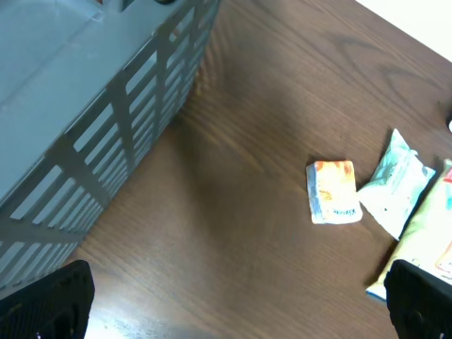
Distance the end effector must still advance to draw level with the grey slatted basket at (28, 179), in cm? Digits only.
3.2
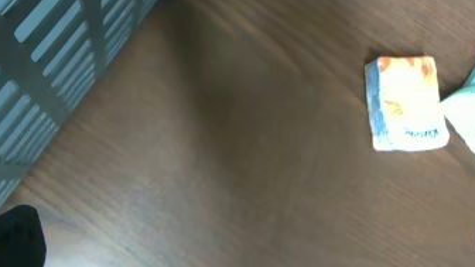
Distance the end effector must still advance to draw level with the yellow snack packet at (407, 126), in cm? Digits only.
23.5
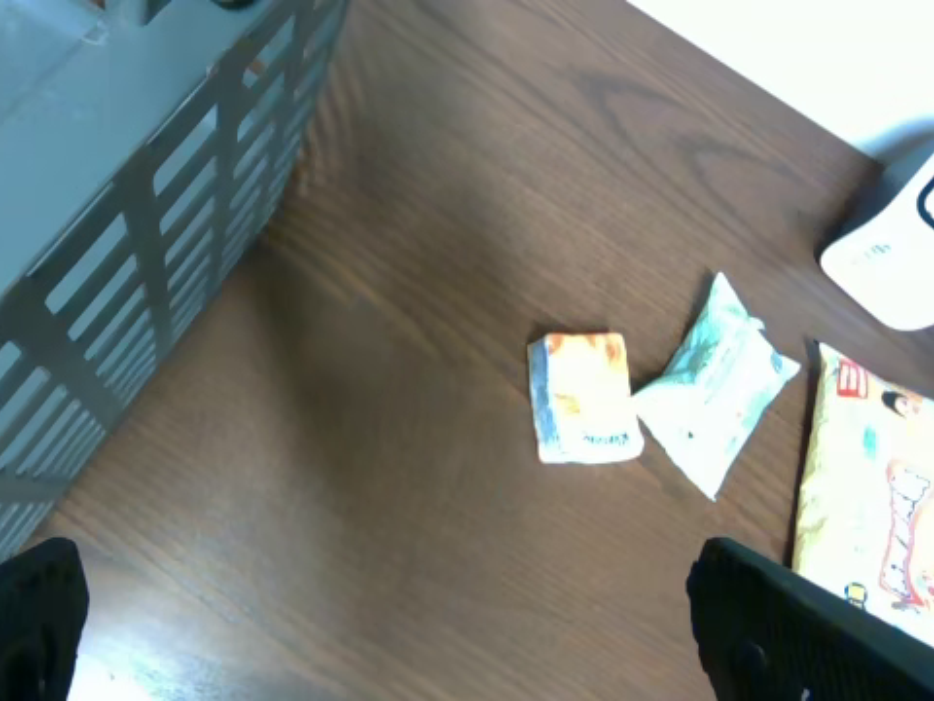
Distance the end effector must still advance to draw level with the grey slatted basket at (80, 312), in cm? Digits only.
7.7
